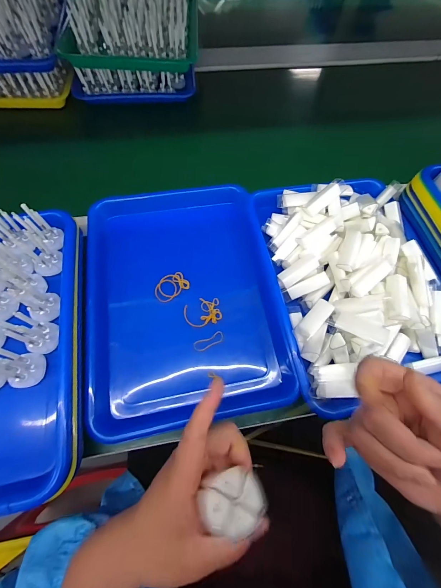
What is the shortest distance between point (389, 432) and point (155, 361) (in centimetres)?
26.4

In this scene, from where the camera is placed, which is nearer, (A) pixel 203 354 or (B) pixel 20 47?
(A) pixel 203 354

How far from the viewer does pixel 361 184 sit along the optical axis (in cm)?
42.7

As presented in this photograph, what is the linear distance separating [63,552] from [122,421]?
0.356 ft

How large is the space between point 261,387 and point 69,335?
0.237 m

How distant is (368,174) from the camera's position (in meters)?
1.599

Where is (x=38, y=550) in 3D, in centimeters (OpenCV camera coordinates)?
(-16.0, 22.5, 25.0)

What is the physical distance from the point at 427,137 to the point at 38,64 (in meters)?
1.687

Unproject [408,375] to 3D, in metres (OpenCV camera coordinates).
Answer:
(0.119, 0.051, 0.170)

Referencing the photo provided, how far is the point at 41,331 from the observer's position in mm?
310

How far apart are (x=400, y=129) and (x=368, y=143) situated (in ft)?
0.555

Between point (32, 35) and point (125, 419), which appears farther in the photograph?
point (32, 35)

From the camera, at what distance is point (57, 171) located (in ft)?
2.471

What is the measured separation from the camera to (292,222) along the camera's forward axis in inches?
14.64

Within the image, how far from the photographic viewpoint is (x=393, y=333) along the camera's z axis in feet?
1.088

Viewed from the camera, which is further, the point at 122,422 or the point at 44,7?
the point at 44,7

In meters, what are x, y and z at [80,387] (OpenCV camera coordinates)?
(-0.157, 0.104, 0.304)

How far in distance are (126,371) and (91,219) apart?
0.228 metres

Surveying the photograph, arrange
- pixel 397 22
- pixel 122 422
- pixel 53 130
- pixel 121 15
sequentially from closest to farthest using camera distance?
1. pixel 122 422
2. pixel 121 15
3. pixel 53 130
4. pixel 397 22

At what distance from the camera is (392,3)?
0.888m

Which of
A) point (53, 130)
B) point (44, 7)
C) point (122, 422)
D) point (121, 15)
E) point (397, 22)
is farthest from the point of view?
point (397, 22)

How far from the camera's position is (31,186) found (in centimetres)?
77.5

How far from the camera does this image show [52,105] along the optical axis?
1.704 feet
